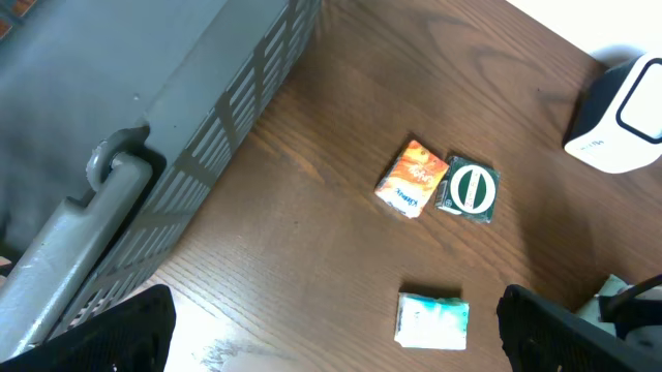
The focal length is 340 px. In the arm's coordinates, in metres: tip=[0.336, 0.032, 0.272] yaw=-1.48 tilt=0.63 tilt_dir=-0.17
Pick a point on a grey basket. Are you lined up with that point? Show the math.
Grey basket: pixel (63, 306)
Going straight down, the gripper lands at: (283, 255)
Gap right in the picture ≈ -0.104 m
Gap up in the picture ≈ -0.012 m
Picture right, in the arm's axes = (cos(yaw), sin(yaw)) = (cos(-1.48), sin(-1.48)) = (0.091, -0.996)
Picture up, in the arm's axes = (-sin(yaw), cos(yaw)) = (0.996, 0.091)
Move = gap right × picture right + gap up × picture up = -0.104 × (0.091, -0.996) + (-0.012) × (0.996, 0.091) = (-0.021, 0.102) m
Target = tip + move = (0.336, 0.032) + (-0.021, 0.102) = (0.315, 0.134) m
Length of the move = √((-0.021)² + 0.102²) = 0.104 m
Lined up (within 0.02 m)? 0.104 ≥ 0.02, so no
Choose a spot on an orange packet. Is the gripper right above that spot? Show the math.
Orange packet: pixel (408, 185)
Going straight down, the gripper lands at: (283, 255)
Gap right in the picture ≈ 0.131 m
Gap up in the picture ≈ 0.077 m
Picture right, in the arm's axes = (cos(yaw), sin(yaw)) = (cos(-1.48), sin(-1.48)) = (0.091, -0.996)
Picture up, in the arm's axes = (-sin(yaw), cos(yaw)) = (0.996, 0.091)
Move = gap right × picture right + gap up × picture up = 0.131 × (0.091, -0.996) + 0.077 × (0.996, 0.091) = (0.089, -0.123) m
Target = tip + move = (0.336, 0.032) + (0.089, -0.123) = (0.425, -0.091) m
Length of the move = √(0.089² + (-0.123)²) = 0.152 m
Lined up (within 0.02 m)? 0.152 ≥ 0.02, so no
